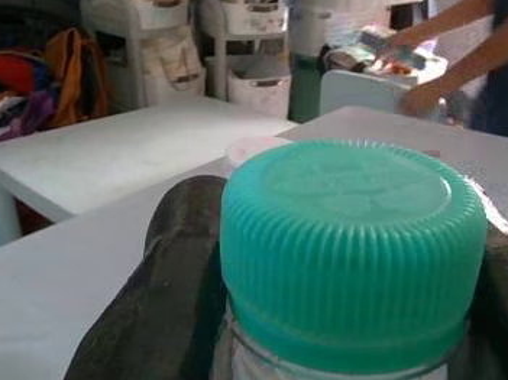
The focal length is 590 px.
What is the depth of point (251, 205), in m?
0.07
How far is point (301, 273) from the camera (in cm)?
6.0
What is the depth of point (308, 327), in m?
0.06
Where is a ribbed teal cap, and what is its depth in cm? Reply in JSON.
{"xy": [353, 240], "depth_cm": 5.9}
